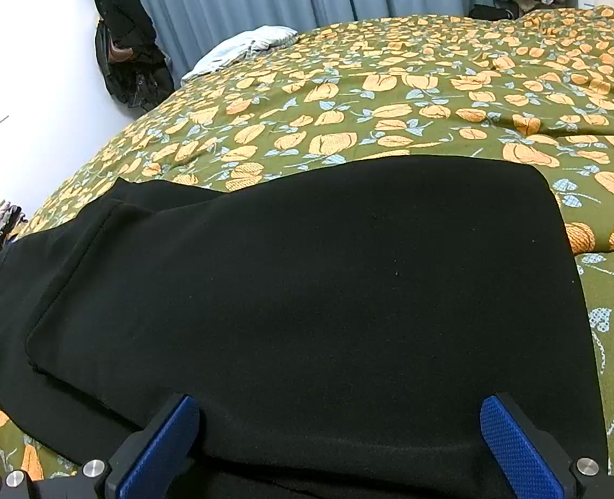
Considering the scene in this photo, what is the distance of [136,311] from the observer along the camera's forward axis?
156mm

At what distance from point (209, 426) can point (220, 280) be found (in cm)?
6.8

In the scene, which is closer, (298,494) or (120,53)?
(298,494)

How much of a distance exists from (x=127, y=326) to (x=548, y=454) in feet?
0.594

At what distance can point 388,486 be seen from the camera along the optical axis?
78 millimetres

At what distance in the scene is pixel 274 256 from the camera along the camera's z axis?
5.96 inches

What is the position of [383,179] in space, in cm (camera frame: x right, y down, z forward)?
(3.5, -3.4, 15.3)

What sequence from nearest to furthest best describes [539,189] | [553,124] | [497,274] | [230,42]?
[497,274]
[539,189]
[553,124]
[230,42]

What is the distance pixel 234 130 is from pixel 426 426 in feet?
1.306

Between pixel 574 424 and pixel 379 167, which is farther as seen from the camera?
pixel 379 167

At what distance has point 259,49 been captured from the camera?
1.174 m

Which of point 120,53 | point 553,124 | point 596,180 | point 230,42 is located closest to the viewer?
point 596,180

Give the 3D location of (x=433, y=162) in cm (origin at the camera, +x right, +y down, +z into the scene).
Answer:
(6.0, -4.4, 15.0)

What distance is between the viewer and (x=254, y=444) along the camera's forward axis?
0.094m

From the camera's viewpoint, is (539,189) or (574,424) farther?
(539,189)

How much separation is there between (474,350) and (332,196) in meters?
0.094

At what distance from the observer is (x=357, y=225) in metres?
0.147

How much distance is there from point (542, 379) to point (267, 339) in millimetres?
103

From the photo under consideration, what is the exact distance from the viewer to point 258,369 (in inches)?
4.57

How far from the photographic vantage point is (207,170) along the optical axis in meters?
0.323

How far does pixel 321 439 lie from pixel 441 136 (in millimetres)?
276

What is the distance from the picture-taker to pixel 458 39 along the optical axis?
73.8 centimetres

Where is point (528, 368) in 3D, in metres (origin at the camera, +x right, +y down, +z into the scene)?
(0.076, 0.038, 0.090)
